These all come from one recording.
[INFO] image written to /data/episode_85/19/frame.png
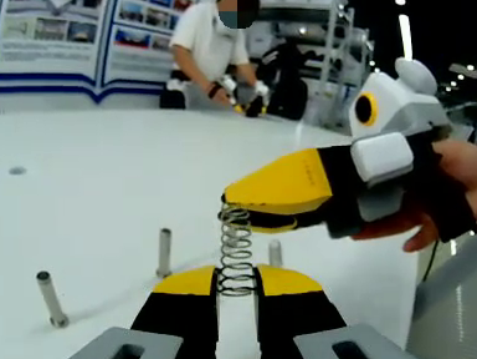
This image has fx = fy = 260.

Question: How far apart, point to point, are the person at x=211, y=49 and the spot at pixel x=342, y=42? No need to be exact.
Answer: 2.3m

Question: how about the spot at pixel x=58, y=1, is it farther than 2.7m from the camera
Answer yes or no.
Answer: no

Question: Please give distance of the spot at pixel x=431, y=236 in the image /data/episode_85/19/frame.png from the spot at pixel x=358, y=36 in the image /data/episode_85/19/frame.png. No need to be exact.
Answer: 3.6m

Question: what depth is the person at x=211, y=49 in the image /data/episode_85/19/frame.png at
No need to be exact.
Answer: 1.4m

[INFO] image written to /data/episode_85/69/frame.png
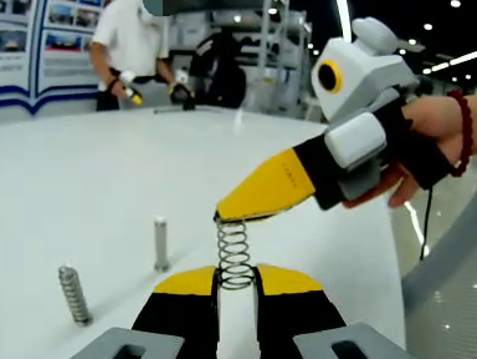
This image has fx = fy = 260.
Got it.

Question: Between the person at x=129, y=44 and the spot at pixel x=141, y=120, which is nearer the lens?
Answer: the spot at pixel x=141, y=120

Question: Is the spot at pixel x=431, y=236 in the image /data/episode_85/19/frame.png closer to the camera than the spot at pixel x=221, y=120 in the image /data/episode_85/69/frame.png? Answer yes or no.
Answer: yes

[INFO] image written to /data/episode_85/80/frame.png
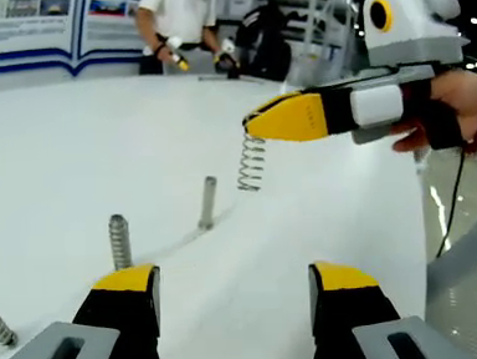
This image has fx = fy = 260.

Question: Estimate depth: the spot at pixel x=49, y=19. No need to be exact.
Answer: 1.4m

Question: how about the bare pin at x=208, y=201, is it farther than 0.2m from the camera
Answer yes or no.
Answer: yes

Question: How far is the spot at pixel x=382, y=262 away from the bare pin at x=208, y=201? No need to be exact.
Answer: 0.2m

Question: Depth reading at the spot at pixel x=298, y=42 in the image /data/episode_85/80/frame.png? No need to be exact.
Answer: 2.8m

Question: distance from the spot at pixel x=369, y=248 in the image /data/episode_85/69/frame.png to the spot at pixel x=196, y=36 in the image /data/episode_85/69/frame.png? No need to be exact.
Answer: 2.6m

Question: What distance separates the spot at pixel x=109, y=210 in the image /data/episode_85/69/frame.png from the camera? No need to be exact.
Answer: 0.3m

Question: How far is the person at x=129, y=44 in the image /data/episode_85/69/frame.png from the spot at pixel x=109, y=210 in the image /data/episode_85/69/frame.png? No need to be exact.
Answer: 1.3m

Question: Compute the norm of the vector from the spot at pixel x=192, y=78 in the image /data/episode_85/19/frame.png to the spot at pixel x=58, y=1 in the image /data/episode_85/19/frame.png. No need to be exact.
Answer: 1.4m

